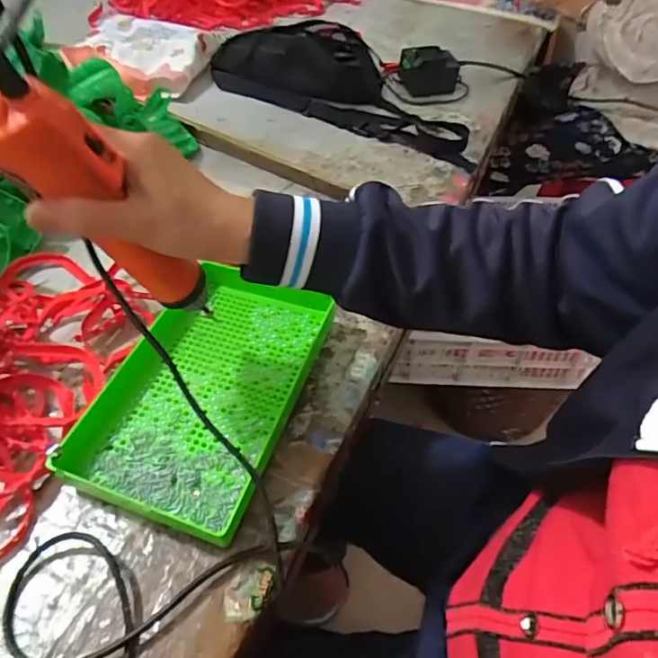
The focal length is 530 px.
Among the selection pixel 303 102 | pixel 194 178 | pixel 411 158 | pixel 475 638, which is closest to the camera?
pixel 194 178

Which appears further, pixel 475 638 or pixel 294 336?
pixel 294 336

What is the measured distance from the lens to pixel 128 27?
2.986ft

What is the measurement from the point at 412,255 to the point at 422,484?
0.900ft

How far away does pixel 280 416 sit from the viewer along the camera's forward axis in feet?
1.489

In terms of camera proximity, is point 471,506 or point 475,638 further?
point 471,506

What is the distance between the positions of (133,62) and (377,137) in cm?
40.6

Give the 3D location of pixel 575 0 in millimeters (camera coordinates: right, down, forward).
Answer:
(504, -671, 1087)

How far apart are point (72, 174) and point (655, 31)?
0.976 metres

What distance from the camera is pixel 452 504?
1.680ft

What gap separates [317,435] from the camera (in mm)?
460

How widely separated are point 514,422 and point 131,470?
95.1 cm

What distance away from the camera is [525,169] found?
115.4cm

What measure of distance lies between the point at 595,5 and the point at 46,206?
42.79 inches

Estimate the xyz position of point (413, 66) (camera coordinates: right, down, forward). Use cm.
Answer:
(13.3, -41.2, 83.4)

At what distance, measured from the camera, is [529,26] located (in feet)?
3.567

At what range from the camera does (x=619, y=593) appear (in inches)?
8.08

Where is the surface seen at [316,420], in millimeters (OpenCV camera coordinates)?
(-11, 80, 468)

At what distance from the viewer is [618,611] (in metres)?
0.203

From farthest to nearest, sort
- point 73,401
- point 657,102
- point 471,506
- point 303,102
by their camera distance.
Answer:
point 657,102, point 303,102, point 471,506, point 73,401

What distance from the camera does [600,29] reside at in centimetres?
99.7

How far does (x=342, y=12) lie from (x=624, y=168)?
666 mm

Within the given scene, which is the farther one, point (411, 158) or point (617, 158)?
point (617, 158)
